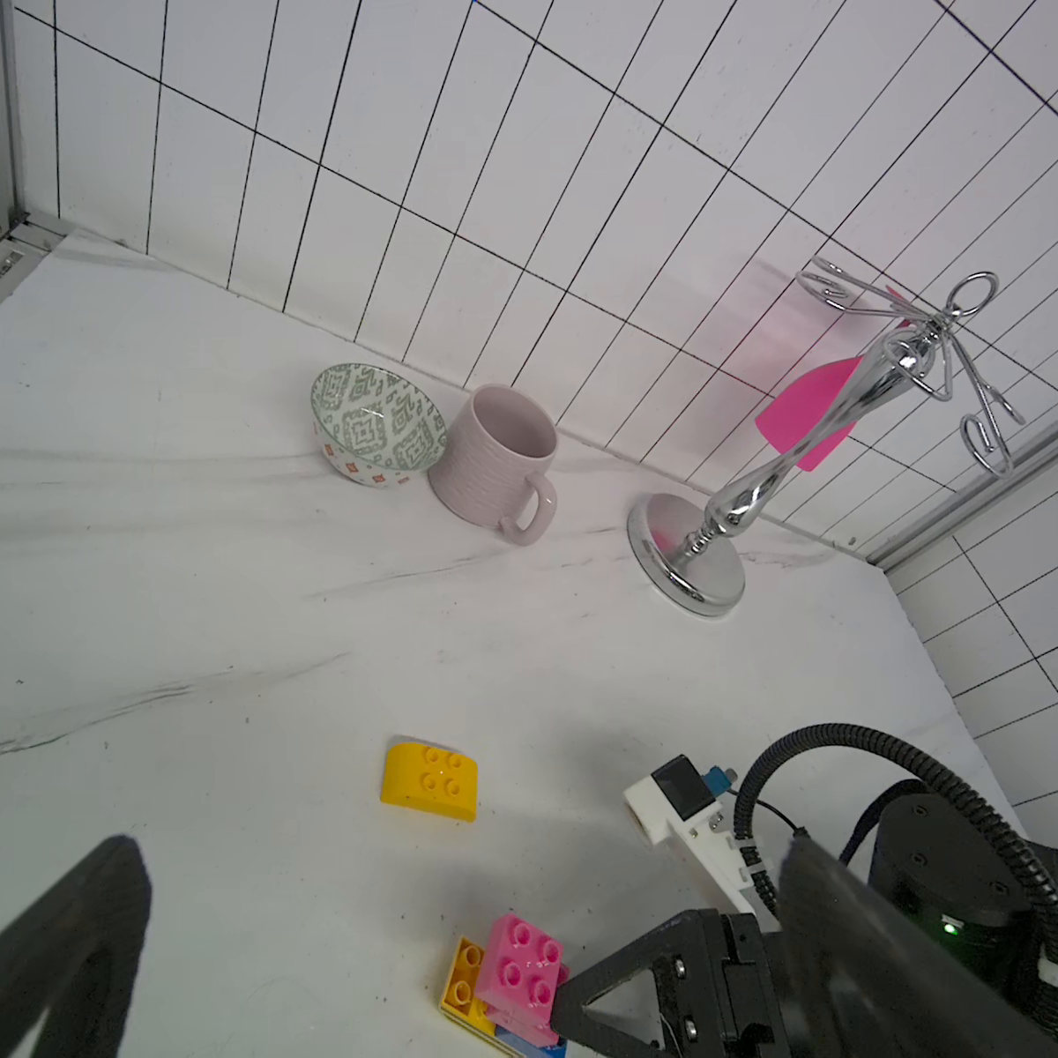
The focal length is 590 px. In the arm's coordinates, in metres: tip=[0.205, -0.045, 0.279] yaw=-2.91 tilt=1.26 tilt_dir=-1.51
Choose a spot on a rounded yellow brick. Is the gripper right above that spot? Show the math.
Rounded yellow brick: pixel (429, 780)
Where the gripper would land: (197, 1032)
Error right in the picture ~ 0.100 m
Error up in the picture ~ 0.115 m
Picture right, in the arm's axes = (cos(yaw), sin(yaw)) = (cos(-2.91), sin(-2.91)) = (-0.973, -0.230)
Picture up, in the arm's axes = (-sin(yaw), cos(yaw)) = (0.230, -0.973)
Move = error right * picture right + error up * picture up = 0.100 * (-0.973, -0.230) + 0.115 * (0.230, -0.973) = (-0.071, -0.135) m
New position = tip + move = (0.205, -0.045) + (-0.071, -0.135) = (0.134, -0.180) m
Distance to move = sqrt((-0.071)**2 + (-0.135)**2) = 0.153 m
Lined up (within 0.02 m)? 0.153 >= 0.02, so no
